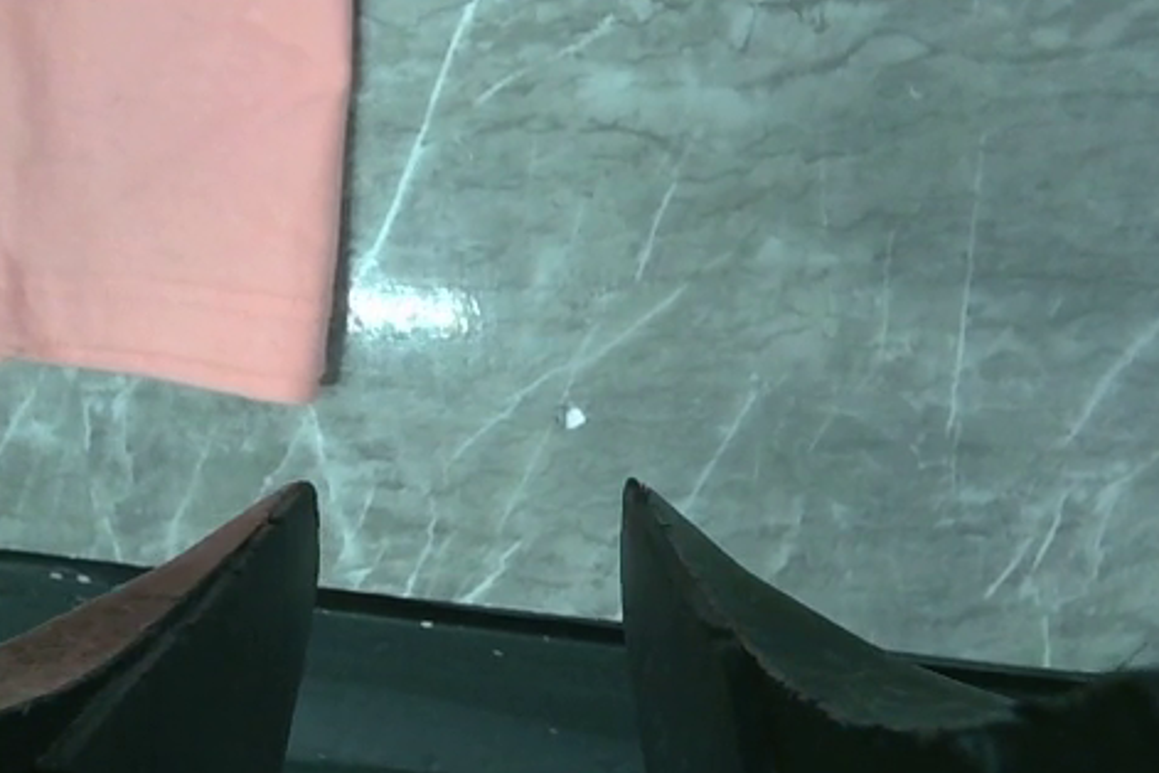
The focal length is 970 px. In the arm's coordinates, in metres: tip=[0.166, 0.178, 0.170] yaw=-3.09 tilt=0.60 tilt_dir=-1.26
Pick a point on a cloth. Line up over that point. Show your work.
Cloth: pixel (23, 50)
Going straight down, the gripper lands at: (576, 299)
Error right in the picture ≈ -0.176 m
Error up in the picture ≈ 0.075 m
Picture right, in the arm's axes = (cos(yaw), sin(yaw)) = (cos(-3.09), sin(-3.09)) = (-0.999, -0.052)
Picture up, in the arm's axes = (-sin(yaw), cos(yaw)) = (0.052, -0.999)
Move = error right × picture right + error up × picture up = -0.176 × (-0.999, -0.052) + 0.075 × (0.052, -0.999) = (0.180, -0.066) m
New position = tip + move = (0.166, 0.178) + (0.180, -0.066) = (0.346, 0.112) m
Length of the move = √(0.180² + (-0.066)²) = 0.192 m
Lined up before moving (within 0.02 m)? 0.192 ≥ 0.02, so no
